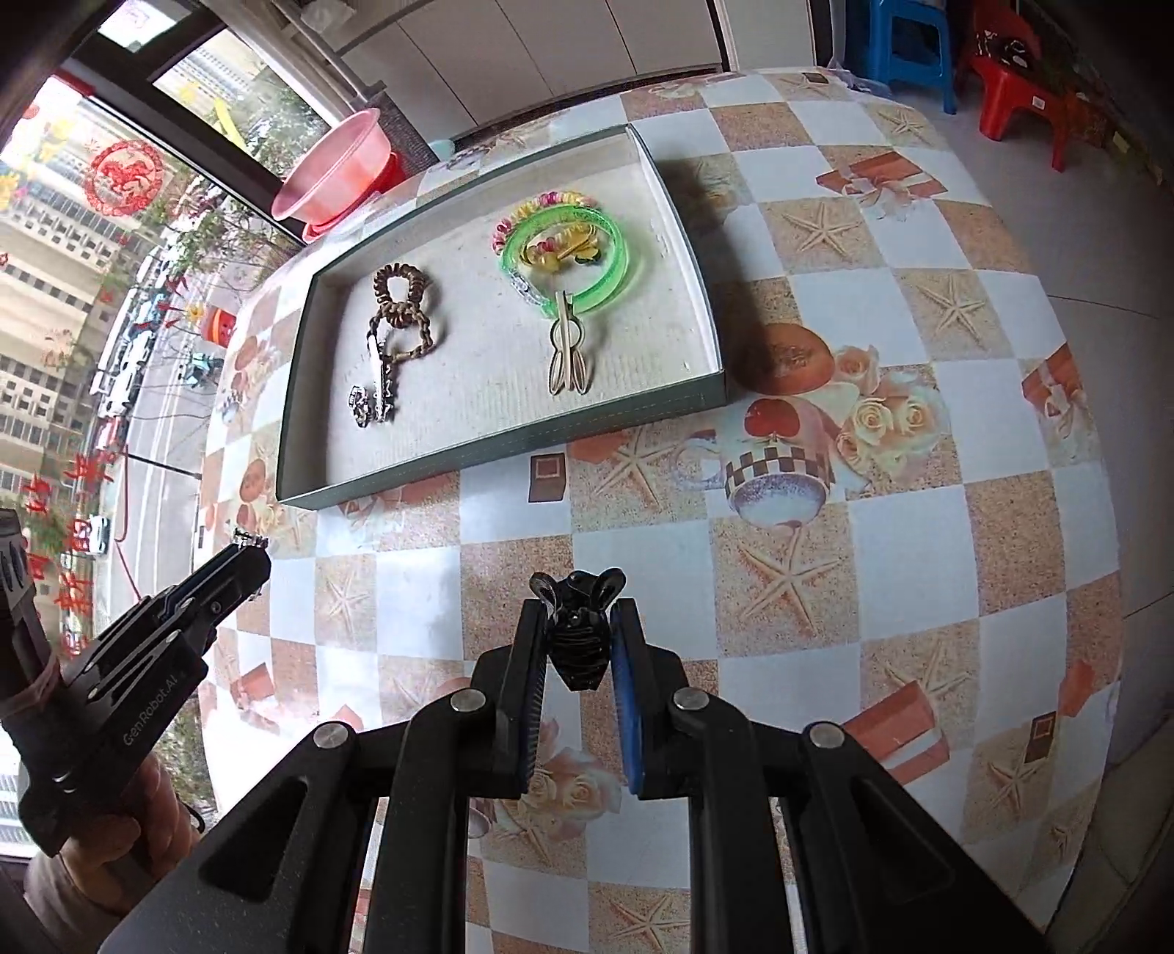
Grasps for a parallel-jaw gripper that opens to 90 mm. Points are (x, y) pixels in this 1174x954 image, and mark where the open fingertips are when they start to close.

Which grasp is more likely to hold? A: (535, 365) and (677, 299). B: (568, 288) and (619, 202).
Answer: B

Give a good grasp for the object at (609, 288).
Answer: [[505, 296], [639, 250]]

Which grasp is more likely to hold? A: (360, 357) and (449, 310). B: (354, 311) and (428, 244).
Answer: A

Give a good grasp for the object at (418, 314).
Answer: [[362, 355], [447, 305]]

